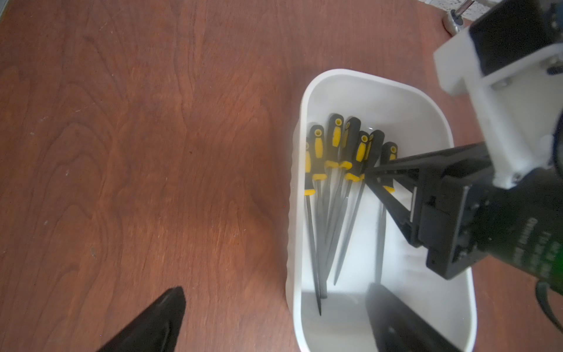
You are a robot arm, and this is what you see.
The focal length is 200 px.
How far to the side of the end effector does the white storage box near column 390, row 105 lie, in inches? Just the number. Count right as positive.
+5.0
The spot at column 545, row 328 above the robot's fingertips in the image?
no
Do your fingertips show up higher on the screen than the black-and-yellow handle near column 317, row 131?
no
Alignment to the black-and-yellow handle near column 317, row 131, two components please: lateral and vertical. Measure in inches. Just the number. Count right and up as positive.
(+1.8, +1.1)
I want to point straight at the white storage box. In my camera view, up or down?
up
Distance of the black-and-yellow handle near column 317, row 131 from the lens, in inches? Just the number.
9.4
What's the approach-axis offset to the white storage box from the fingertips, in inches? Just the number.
6.9
